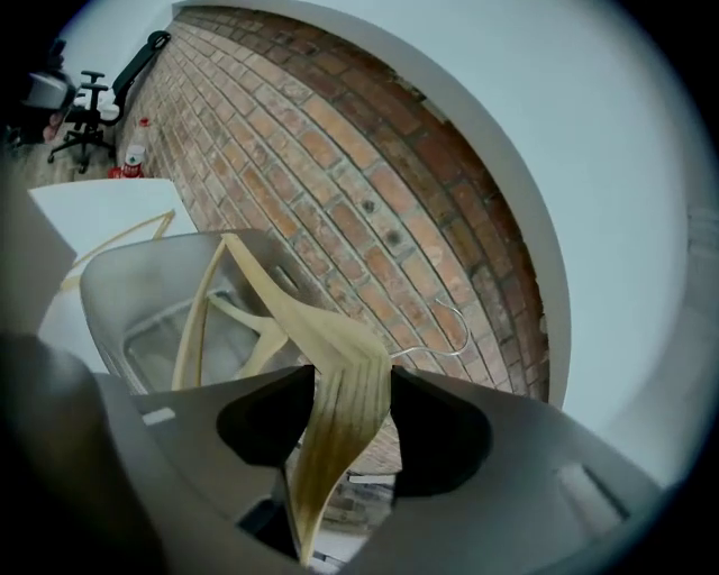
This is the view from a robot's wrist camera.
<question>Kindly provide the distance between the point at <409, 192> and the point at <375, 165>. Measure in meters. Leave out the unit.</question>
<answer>0.089</answer>
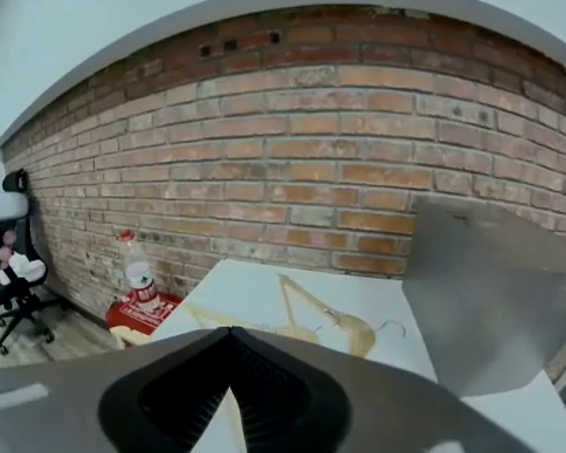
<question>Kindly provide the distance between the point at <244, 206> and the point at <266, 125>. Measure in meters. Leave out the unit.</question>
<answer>0.225</answer>
